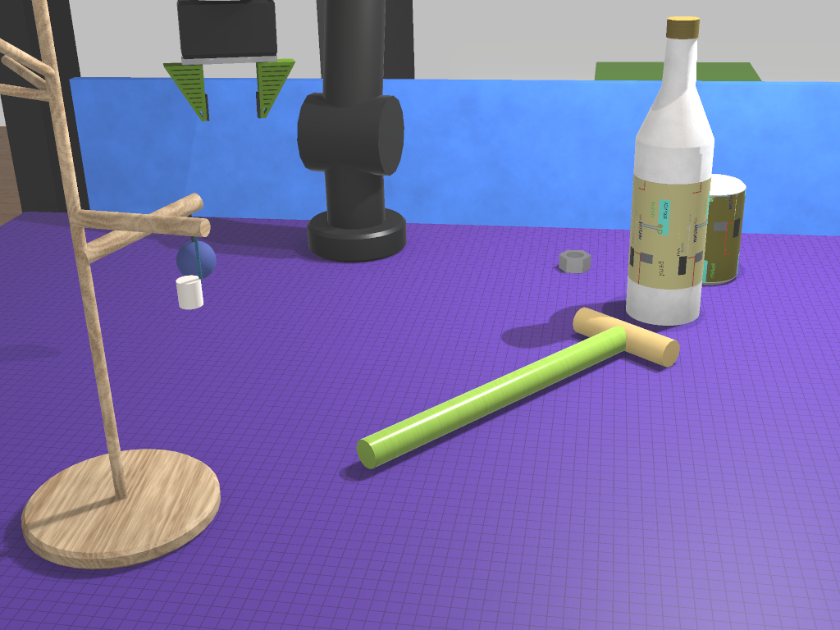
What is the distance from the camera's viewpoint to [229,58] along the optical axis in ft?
3.080

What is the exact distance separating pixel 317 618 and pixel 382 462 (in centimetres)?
17.9

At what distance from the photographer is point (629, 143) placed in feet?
4.937

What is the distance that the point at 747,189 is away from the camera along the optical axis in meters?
1.502

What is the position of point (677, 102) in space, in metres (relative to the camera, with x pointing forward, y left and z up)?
(0.991, -0.247, 0.203)

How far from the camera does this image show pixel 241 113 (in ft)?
5.210

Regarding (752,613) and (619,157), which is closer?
(752,613)

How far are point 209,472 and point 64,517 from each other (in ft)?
0.363

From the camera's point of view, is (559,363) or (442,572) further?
(559,363)

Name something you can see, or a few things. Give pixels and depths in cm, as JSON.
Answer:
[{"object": "nut", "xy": [574, 261], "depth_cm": 120.0}, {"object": "ball", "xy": [189, 260], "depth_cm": 76.1}]

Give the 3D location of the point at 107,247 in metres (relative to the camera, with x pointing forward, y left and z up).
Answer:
(0.704, 0.213, 0.046)

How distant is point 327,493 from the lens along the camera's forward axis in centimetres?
79.6

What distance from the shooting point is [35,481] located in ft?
2.701

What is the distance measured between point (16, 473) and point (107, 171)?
3.029ft

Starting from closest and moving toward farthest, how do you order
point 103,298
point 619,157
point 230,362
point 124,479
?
point 124,479, point 230,362, point 103,298, point 619,157

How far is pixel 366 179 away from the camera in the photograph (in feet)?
4.082

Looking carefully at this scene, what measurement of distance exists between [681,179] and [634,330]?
0.503ft

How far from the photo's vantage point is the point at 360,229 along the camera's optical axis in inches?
49.77
